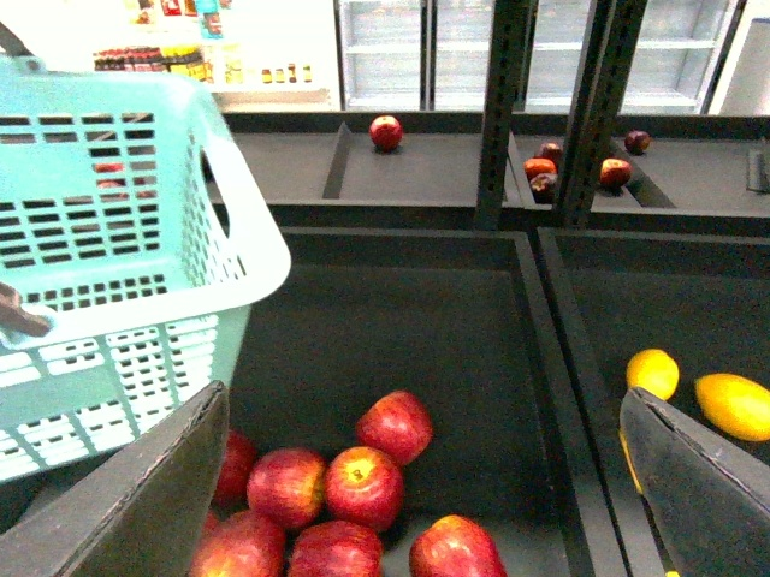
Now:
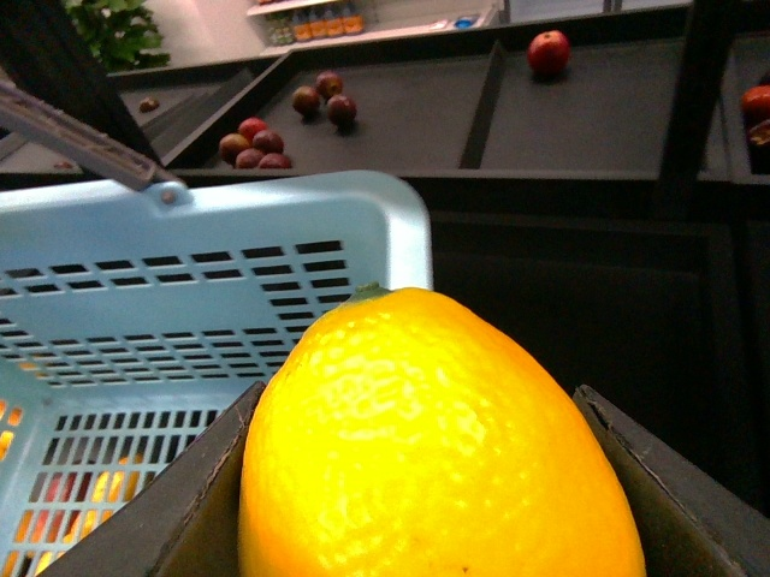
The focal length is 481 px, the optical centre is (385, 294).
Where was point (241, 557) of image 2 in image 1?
on the gripper
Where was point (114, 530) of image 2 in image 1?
on the gripper
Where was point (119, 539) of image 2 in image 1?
on the gripper
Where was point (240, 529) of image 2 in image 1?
on the gripper
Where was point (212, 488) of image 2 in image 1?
on the gripper
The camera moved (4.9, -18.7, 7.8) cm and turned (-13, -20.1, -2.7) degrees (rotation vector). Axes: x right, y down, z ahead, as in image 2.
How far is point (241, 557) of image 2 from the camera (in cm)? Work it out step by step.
Same point in image 1: it moves with the camera, so can't triangulate
Depth ≈ 7.2 cm
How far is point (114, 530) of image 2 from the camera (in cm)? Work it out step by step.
Same point in image 1: it moves with the camera, so can't triangulate
Depth ≈ 6.1 cm
